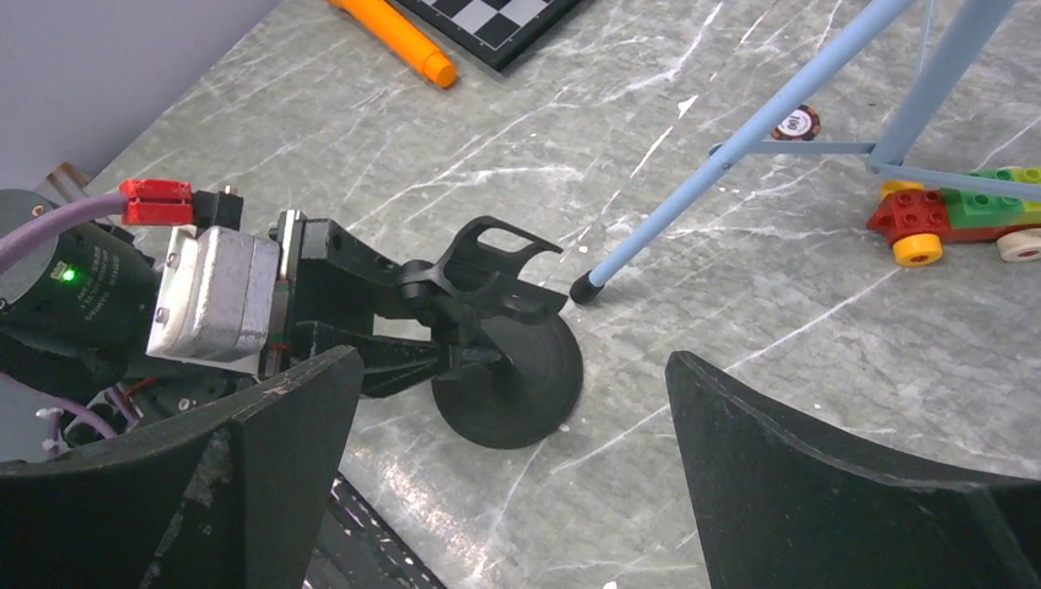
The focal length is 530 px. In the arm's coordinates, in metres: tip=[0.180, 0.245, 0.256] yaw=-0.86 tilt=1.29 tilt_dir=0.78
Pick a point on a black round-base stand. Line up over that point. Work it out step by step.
Black round-base stand: at (503, 405)
Going straight down, the gripper lands at: (604, 457)
Gap right in the picture ≈ -0.069 m
Gap up in the picture ≈ 0.036 m
Picture right, in the arm's axes = (cos(yaw), sin(yaw)) = (cos(-0.86), sin(-0.86)) = (0.652, -0.758)
Picture up, in the arm's axes = (-sin(yaw), cos(yaw)) = (0.758, 0.652)
Move = gap right × picture right + gap up × picture up = -0.069 × (0.652, -0.758) + 0.036 × (0.758, 0.652) = (-0.018, 0.076) m
New position = tip + move = (0.180, 0.245) + (-0.018, 0.076) = (0.162, 0.321) m
Length of the move = √((-0.018)² + 0.076²) = 0.078 m
Lined up before the move (within 0.02 m)? 0.078 ≥ 0.02, so no
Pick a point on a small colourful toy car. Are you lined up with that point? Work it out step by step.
Small colourful toy car: at (927, 217)
Going straight down, the gripper lands at: (604, 457)
Gap right in the picture ≈ 0.229 m
Gap up in the picture ≈ 0.148 m
Picture right, in the arm's axes = (cos(yaw), sin(yaw)) = (cos(-0.86), sin(-0.86)) = (0.652, -0.758)
Picture up, in the arm's axes = (-sin(yaw), cos(yaw)) = (0.758, 0.652)
Move = gap right × picture right + gap up × picture up = 0.229 × (0.652, -0.758) + 0.148 × (0.758, 0.652) = (0.261, -0.077) m
New position = tip + move = (0.180, 0.245) + (0.261, -0.077) = (0.441, 0.168) m
Length of the move = √(0.261² + (-0.077)²) = 0.272 m
Lined up (within 0.02 m)? 0.272 ≥ 0.02, so no
